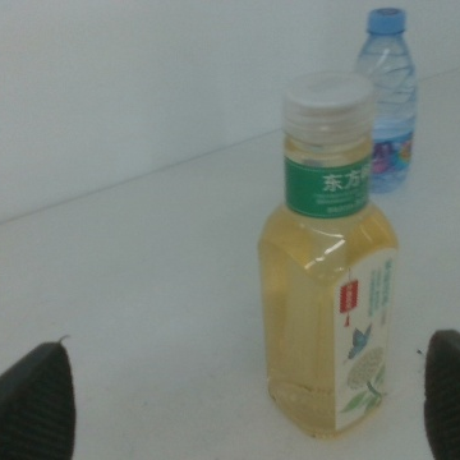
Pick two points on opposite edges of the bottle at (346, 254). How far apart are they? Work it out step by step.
Real size ≈ 6.5 cm
Edges: (260, 254), (395, 254)
Apparent size = 395 - 260 = 135 px
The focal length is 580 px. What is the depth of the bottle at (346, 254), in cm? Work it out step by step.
Distance from the camera = focal length * real size / apparent size = 580 * 6.5 / 135 = 27.9 cm
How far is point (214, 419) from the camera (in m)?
0.36
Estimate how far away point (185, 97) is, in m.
0.63
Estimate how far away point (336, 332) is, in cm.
27.8
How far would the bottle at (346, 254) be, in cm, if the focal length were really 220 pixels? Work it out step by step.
Distance from the camera = focal length * real size / apparent size = 220 * 6.5 / 135 = 10.6 cm
